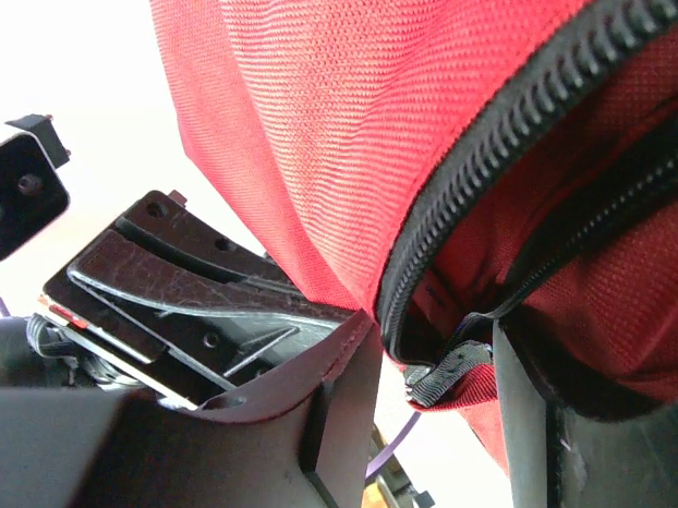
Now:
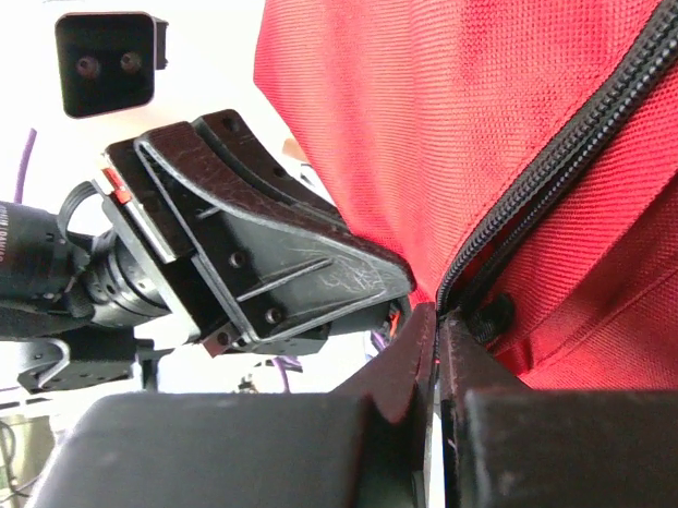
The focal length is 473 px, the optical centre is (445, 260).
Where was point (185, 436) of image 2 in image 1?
on the gripper
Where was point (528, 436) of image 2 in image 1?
on the gripper
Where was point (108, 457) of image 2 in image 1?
on the gripper
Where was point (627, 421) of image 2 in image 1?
on the gripper
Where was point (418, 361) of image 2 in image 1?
on the gripper
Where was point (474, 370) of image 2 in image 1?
on the gripper
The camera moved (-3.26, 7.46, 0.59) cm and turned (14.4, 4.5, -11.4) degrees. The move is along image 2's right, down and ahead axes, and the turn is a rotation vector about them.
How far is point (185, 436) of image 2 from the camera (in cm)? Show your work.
In image 1: it moves with the camera, so can't triangulate
Depth ≈ 3.2 cm
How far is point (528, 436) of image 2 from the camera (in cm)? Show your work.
In image 1: it moves with the camera, so can't triangulate
Depth ≈ 3.2 cm
